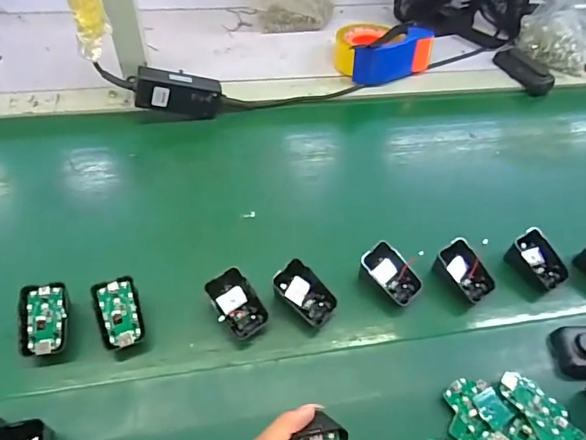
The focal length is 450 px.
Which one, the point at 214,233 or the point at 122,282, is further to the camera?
the point at 214,233

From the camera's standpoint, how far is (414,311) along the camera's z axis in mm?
503

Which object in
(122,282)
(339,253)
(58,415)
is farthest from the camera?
(339,253)

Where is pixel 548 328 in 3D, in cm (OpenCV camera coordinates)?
(28.5, 12.1, 50.6)

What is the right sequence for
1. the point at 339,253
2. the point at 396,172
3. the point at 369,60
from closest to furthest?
the point at 339,253 < the point at 396,172 < the point at 369,60

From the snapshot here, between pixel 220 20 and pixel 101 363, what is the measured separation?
65.7cm

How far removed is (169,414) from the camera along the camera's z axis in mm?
425

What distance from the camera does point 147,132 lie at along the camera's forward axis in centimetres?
65.3

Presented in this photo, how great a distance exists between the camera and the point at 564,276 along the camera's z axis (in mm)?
528

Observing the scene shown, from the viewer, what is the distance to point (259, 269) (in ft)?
1.73

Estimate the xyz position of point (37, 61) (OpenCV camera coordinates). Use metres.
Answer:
(-0.420, -0.261, 0.745)

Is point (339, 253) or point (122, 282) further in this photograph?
point (339, 253)

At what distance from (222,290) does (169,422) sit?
0.13 metres

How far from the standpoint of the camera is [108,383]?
441 millimetres

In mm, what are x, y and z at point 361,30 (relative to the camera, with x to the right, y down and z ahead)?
(116, -321, 765)

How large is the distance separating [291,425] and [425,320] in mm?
253

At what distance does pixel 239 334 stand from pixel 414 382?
0.18 metres

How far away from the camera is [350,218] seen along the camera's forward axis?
0.58 metres

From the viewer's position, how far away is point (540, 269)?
0.54m

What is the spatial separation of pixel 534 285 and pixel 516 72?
16.66 inches

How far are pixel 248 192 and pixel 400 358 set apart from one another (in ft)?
0.91

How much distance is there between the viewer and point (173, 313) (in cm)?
49.2

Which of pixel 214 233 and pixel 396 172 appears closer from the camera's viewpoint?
pixel 214 233
